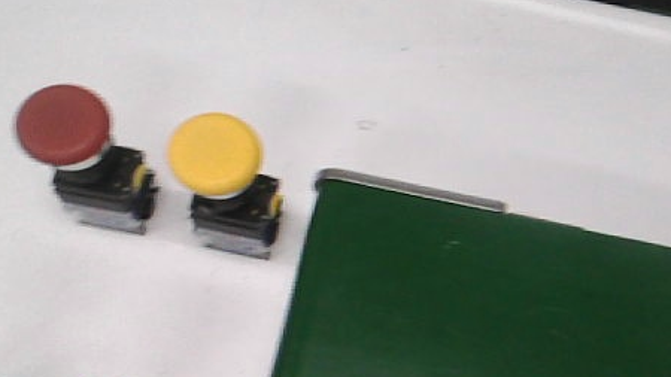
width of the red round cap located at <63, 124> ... 3.6 centimeters
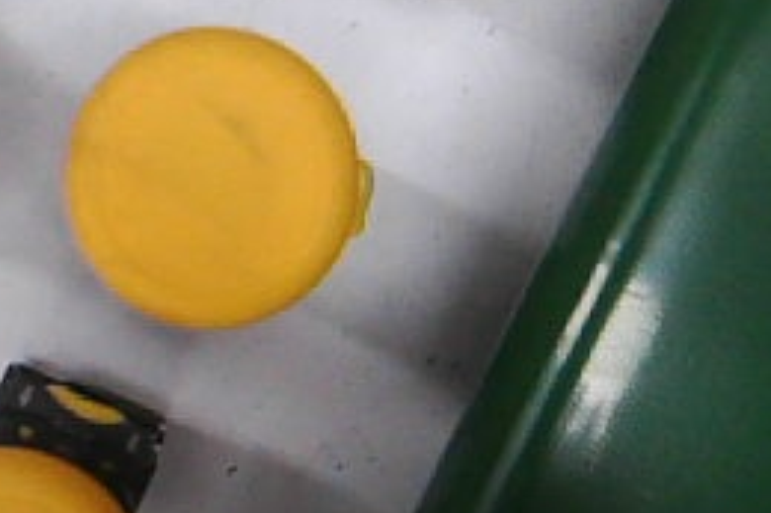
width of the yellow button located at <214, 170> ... 3.9 centimeters
